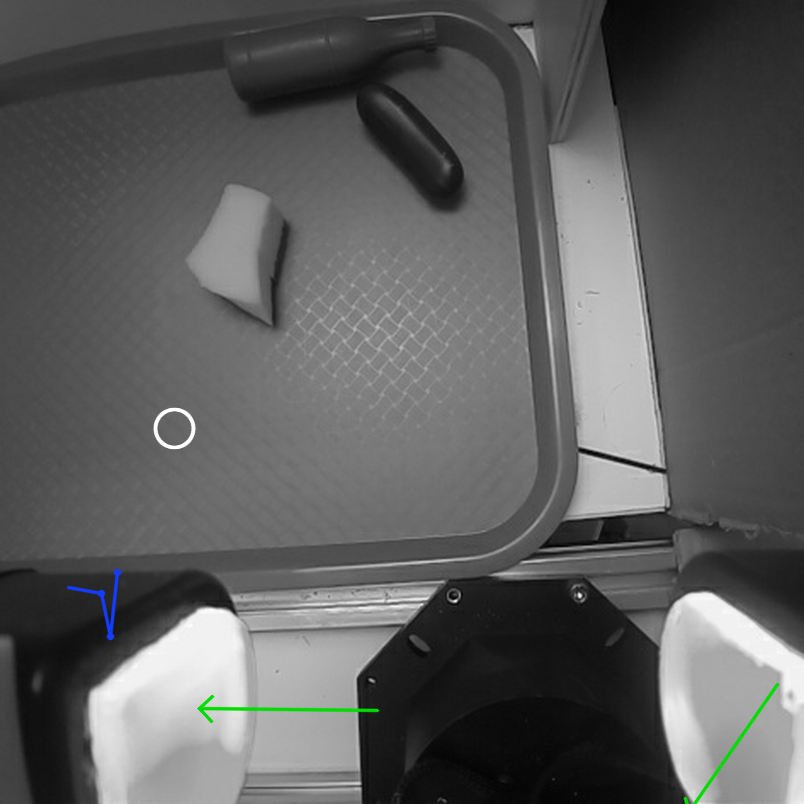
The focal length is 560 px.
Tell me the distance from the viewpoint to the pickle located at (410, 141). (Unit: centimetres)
30

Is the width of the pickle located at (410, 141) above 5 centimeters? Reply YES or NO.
NO

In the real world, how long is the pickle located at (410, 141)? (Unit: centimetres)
8

